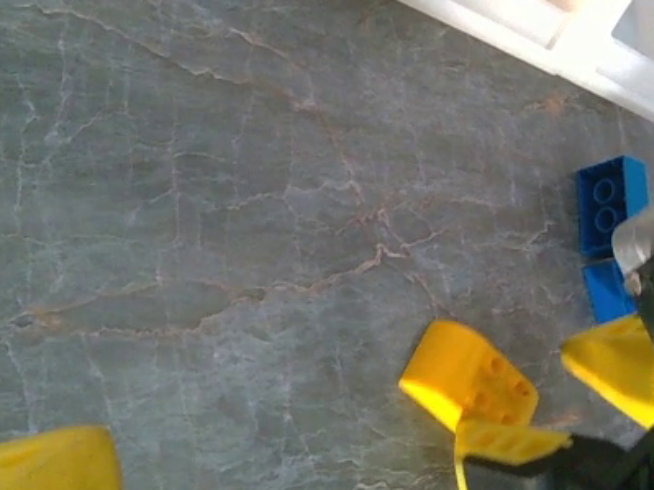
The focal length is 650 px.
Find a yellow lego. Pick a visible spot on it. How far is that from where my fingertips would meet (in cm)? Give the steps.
Where the fingertips would meet: pixel (429, 456), depth ≈ 9.4 cm
Yellow lego: pixel (459, 379), depth ≈ 25.2 cm
Ahead = object depth - fingertip depth = 25.2 - 9.4 = 15.8 cm
Right of the fingertips ≈ 1.4 cm
Down from the fingertips ≈ 2.9 cm
Straight-line distance = sqrt(ahead^2 + right^2 + down^2) = sqrt(15.8^2 + 1.4^2 + 2.9^2) = 16.1 cm
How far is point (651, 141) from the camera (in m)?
0.416
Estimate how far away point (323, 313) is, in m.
0.243
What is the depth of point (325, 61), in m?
0.270
